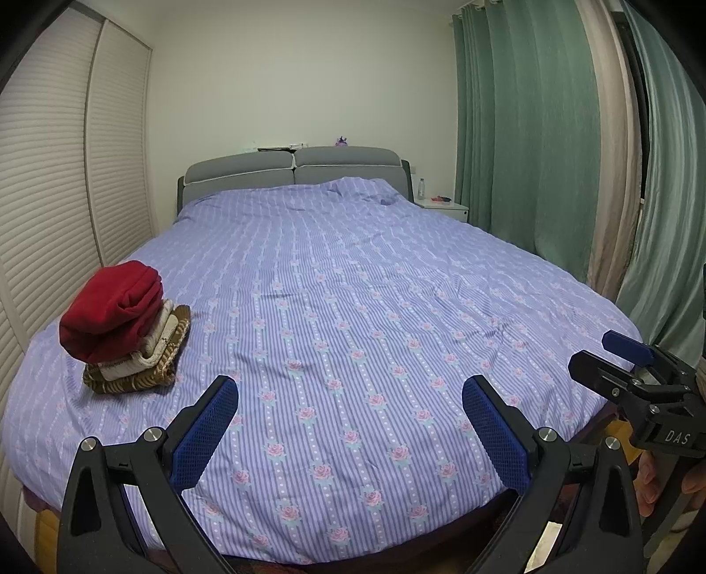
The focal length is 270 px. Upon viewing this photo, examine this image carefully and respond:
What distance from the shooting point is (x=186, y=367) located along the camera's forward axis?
0.379m

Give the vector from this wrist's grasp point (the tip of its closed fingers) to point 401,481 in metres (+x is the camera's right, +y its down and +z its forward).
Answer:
(0.061, 0.177, 0.130)

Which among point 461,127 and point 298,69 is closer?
point 298,69

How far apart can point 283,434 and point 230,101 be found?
95.90 inches

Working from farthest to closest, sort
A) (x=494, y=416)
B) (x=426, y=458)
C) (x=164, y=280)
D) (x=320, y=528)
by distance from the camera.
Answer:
(x=164, y=280), (x=426, y=458), (x=320, y=528), (x=494, y=416)

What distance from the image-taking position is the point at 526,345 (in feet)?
1.405

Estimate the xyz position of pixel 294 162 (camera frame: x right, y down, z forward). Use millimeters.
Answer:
(-428, -1068, 1881)

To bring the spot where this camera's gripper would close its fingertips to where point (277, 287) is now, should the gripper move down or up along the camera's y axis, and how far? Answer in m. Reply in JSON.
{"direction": "up", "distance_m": 0.063}

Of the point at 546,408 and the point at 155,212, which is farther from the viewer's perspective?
the point at 155,212

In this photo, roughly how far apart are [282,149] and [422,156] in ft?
4.173

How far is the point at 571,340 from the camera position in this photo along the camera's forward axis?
1.427 ft

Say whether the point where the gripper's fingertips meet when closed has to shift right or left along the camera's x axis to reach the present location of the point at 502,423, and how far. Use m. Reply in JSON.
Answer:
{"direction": "right", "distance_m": 0.051}

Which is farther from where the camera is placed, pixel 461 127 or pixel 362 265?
pixel 461 127

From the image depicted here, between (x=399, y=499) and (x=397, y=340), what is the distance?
0.264 metres

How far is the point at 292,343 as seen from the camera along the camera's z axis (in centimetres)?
44.0

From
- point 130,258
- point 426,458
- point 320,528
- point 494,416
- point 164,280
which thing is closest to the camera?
point 494,416

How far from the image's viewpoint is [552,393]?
0.339 metres

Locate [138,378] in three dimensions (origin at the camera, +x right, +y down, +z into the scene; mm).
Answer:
(-328, 122, 314)

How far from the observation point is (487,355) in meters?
0.416

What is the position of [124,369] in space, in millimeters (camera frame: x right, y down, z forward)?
(-353, 109, 305)

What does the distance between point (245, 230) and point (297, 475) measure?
100.5 cm

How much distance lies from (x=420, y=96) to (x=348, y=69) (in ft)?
2.293

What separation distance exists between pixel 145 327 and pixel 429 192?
258.7 cm

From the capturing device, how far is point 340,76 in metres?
1.747

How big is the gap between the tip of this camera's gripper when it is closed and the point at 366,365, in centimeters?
28.5

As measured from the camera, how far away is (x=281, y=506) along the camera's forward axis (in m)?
0.234

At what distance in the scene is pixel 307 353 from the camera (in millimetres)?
422
